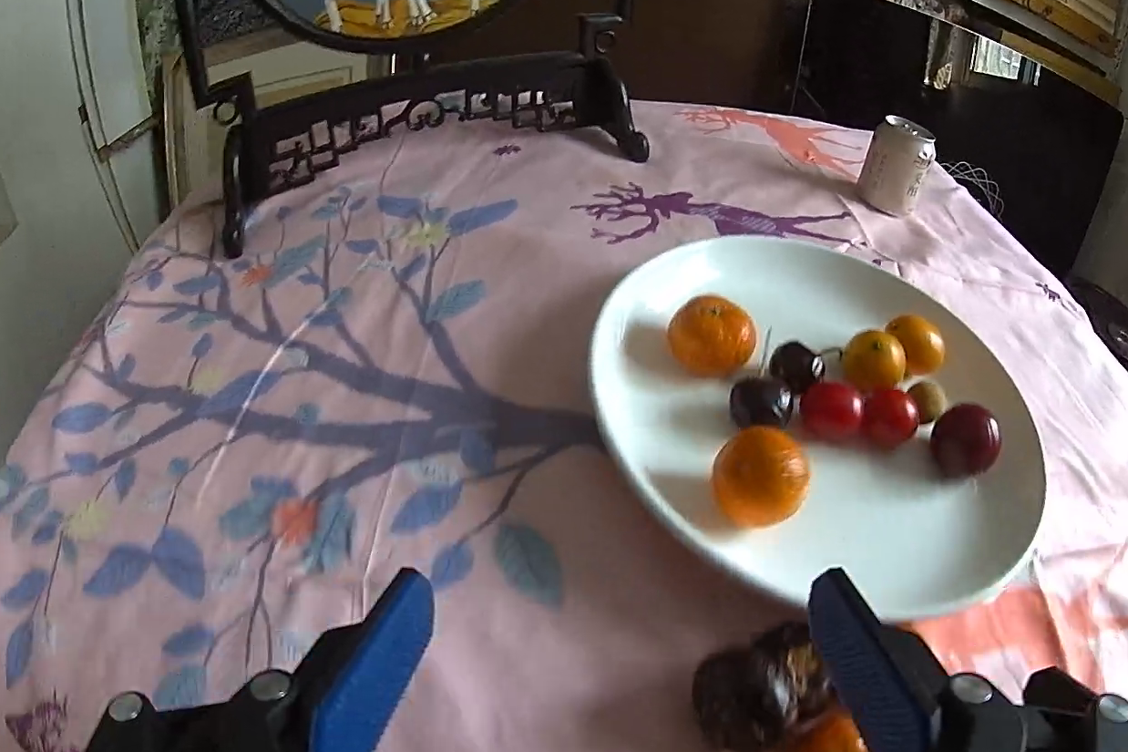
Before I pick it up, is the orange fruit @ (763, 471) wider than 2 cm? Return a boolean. True
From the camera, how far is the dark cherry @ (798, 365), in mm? 275 mm.
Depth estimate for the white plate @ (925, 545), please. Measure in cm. 23.6 cm.
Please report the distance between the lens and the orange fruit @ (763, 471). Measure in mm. 214 mm.
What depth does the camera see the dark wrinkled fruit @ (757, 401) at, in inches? 10.1 in.
